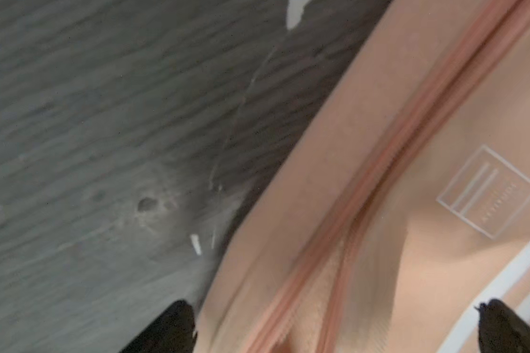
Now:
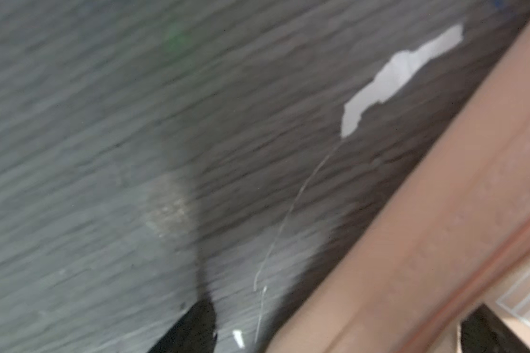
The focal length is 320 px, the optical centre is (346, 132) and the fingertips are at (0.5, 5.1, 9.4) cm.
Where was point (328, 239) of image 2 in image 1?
[278, 136]
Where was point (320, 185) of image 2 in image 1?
[270, 78]
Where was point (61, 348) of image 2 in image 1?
[16, 249]
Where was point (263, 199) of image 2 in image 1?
[217, 90]
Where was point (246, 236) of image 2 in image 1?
[202, 129]
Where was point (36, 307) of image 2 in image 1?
out of view
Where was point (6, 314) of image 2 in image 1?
out of view
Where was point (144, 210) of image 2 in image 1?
[103, 94]
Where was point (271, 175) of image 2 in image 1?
[223, 64]
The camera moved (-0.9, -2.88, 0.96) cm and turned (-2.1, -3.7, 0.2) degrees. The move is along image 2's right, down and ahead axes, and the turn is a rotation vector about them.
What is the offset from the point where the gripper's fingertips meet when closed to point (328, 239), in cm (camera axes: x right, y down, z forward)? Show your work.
Match in image 1: (278, 136)
Lens distortion: small
With the camera's turn undone = (278, 136) rotated by (2.1, 3.7, -0.2) degrees = (299, 124)
Parallax in y = 124 − 239 = -115 px
Pixels from centre = 124 − 132 = -8 px
Depth = (focal length × move down − pixels from centre × move ahead) ÷ parallax = (320 × (-2.88) − (-8) × 0.96) ÷ (-115) = (-921.6 − (-7.68)) ÷ (-115) = -913.92 ÷ (-115) = 7.9 cm
Right of the camera ≈ -0.5 cm
Down from the camera ≈ 2.5 cm
From the fingertips = (right, down, depth) − fingertips = (-0.5, 2.5, 7.9) − (0.5, 5.1, 9.4) = (-1.0, -2.6, -1.5) cm
Is that point where the fingertips would close? no
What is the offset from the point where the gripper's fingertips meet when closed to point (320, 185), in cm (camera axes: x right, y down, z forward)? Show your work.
Match in image 1: (270, 78)
Lens distortion: small
With the camera's turn undone = (270, 78) rotated by (2.1, 3.7, -0.2) degrees = (291, 67)
Parallax in y = 67 − 185 = -118 px
Pixels from centre = 67 − 132 = -65 px
Depth = (focal length × move down − pixels from centre × move ahead) ÷ parallax = (320 × (-2.88) − (-65) × 0.96) ÷ (-118) = (-921.6 − (-62.4)) ÷ (-118) = -859.2 ÷ (-118) = 7.3 cm
Right of the camera = (x − centre x) × depth ÷ focal length = (320 − 346) × 7.3 ÷ 320 = -0.6 cm
Down from the camera = (y − centre y) × depth ÷ focal length = (185 − 132) × 7.3 ÷ 320 = 1.2 cm
From the fingertips = (right, down, depth) − fingertips = (-0.6, 1.2, 7.3) − (0.5, 5.1, 9.4) = (-1.1, -3.9, -2.1) cm
Is that point where the fingertips would close? no
